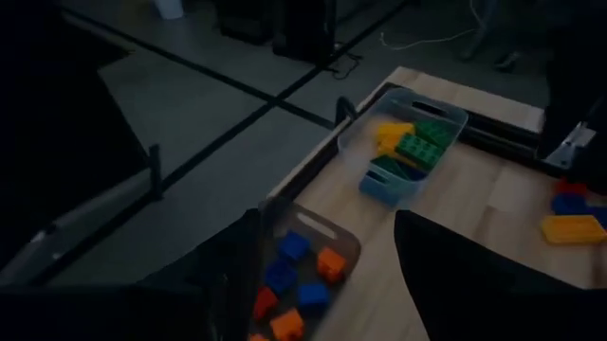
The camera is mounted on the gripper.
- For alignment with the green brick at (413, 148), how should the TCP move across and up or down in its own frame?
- right 152 mm / down 67 mm
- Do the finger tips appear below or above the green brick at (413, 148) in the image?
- below
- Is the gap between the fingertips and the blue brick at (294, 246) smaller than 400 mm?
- yes
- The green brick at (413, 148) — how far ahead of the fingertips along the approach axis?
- roughly 352 mm
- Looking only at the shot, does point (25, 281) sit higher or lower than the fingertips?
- lower
